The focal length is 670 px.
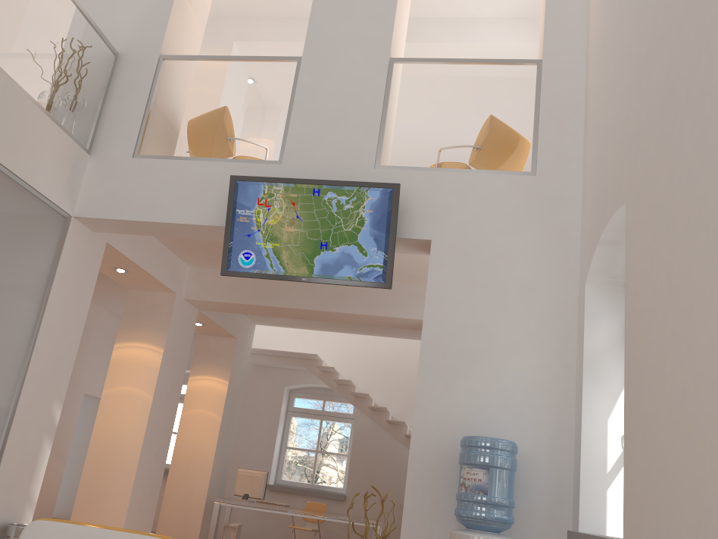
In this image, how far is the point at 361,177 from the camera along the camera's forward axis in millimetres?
5565

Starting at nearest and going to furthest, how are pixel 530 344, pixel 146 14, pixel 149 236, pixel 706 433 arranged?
pixel 706 433, pixel 530 344, pixel 146 14, pixel 149 236

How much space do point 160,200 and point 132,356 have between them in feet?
8.91

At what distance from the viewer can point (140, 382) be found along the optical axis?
7664mm

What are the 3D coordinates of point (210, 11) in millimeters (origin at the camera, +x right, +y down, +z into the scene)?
(-2032, -3534, 9208)

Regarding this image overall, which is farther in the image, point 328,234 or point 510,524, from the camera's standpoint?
point 328,234

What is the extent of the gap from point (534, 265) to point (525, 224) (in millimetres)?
347

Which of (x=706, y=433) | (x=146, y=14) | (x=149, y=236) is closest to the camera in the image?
(x=706, y=433)

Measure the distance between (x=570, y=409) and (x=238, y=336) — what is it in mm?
6330

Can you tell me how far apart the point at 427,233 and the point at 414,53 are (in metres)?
4.37

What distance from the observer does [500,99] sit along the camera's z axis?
5.63m

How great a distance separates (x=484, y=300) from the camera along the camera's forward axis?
5056mm

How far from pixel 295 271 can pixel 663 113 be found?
10.3 ft

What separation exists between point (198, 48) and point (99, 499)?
4.98m

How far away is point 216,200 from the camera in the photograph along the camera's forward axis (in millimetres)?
5707

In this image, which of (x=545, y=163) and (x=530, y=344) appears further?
(x=545, y=163)

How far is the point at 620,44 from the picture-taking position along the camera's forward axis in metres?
3.97

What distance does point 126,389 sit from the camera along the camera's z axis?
25.1 ft

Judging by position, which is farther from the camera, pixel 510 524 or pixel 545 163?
pixel 545 163

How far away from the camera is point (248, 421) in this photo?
11558 millimetres

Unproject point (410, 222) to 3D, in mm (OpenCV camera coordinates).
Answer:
(408, -375, 5362)

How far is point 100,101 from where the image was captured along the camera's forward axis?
20.3 ft

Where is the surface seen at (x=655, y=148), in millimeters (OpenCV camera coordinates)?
(1275, -521, 2896)
